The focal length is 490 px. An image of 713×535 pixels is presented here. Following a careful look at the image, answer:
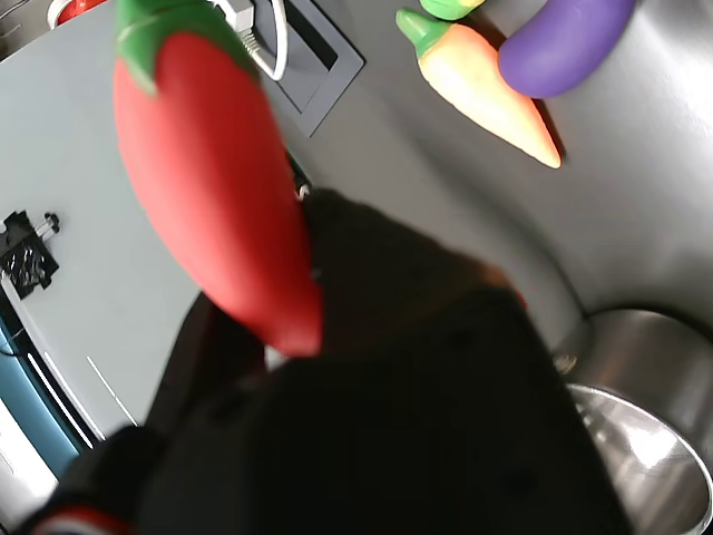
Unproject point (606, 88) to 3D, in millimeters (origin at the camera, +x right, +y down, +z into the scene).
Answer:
(155, -108, 231)

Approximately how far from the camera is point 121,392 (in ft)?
1.452

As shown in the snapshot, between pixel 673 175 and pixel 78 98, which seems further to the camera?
pixel 78 98

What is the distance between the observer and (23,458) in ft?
9.364

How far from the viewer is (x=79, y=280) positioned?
0.445m

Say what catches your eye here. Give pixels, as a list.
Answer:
- red marking [94, 517]

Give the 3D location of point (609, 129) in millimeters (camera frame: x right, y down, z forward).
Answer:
(162, -87, 247)

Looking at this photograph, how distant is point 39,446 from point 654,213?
13.822ft

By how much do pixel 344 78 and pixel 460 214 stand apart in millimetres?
158

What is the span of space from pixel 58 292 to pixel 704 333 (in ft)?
1.921

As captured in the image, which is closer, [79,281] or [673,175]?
[673,175]

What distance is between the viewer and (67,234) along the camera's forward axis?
1.467 ft

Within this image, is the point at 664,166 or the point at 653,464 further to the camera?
the point at 653,464

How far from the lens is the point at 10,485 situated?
257.1cm

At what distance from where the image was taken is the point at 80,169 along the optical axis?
466 mm

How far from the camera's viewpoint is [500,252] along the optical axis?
1.265 ft

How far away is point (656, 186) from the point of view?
0.789 feet

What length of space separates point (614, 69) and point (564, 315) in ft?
0.701
